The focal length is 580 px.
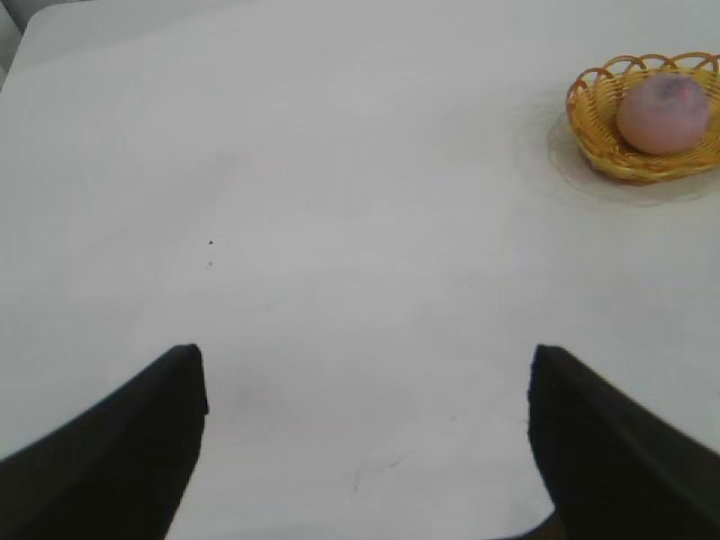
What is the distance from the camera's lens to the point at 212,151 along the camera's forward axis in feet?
1.582

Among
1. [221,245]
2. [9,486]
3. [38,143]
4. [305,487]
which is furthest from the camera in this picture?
[38,143]

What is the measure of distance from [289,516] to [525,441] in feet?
0.461

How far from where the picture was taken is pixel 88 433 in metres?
0.085

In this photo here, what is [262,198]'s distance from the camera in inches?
17.78

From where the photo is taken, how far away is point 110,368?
37.1 centimetres

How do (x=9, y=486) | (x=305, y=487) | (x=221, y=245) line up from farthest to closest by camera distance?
1. (x=221, y=245)
2. (x=305, y=487)
3. (x=9, y=486)

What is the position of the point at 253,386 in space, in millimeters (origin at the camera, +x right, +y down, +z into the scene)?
(-71, 82, 362)

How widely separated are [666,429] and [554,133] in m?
0.435

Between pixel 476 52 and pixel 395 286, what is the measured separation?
0.276 meters

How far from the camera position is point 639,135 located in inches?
17.43

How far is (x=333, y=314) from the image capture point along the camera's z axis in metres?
0.391

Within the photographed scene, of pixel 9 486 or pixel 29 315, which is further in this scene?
pixel 29 315

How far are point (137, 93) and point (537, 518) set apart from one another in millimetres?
465

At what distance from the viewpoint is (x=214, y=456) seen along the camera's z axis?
33.8 centimetres

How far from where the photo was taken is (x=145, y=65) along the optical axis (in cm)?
55.1

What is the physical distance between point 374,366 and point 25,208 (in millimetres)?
299

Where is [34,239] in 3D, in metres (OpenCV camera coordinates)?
(-0.246, -0.012, 0.433)

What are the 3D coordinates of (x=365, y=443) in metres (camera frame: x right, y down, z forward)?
(-0.001, 0.110, 0.341)

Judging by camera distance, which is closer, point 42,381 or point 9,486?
point 9,486

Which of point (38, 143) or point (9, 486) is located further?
point (38, 143)

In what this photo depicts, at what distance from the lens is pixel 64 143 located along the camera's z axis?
0.492 metres

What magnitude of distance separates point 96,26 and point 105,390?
0.403 metres
